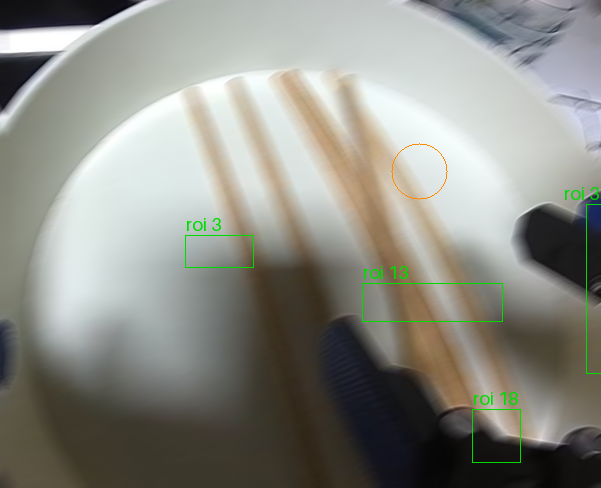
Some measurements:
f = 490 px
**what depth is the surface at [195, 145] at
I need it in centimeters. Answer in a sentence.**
Along the camera's viewing axis, the surface at [195, 145] is 22.7 centimetres out.

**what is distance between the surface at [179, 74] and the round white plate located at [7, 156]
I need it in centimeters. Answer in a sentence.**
Going straight from the surface at [179, 74] to the round white plate located at [7, 156] covers 10.6 centimetres.

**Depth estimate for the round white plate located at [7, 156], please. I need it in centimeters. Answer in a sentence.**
The z-distance from the camera to the round white plate located at [7, 156] is 14.8 centimetres.

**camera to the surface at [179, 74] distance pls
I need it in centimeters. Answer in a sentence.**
The camera's distance to the surface at [179, 74] comes out to 22.8 centimetres.

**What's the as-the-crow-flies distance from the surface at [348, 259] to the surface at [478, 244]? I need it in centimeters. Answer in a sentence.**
A string stretched from the surface at [348, 259] to the surface at [478, 244] would measure 7.7 centimetres.

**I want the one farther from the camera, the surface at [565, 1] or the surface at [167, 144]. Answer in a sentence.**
When the surface at [565, 1] and the surface at [167, 144] are compared by camera distance, the farther is the surface at [565, 1].

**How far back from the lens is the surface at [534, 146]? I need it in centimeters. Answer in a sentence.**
Measured from the camera, the surface at [534, 146] is 24.7 centimetres away.

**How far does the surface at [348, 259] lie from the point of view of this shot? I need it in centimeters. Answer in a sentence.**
Seen from the camera, the surface at [348, 259] lies at a depth of 22.1 centimetres.

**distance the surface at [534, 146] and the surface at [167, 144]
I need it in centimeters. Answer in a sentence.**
A straight line from the surface at [534, 146] to the surface at [167, 144] would be 19.8 centimetres long.

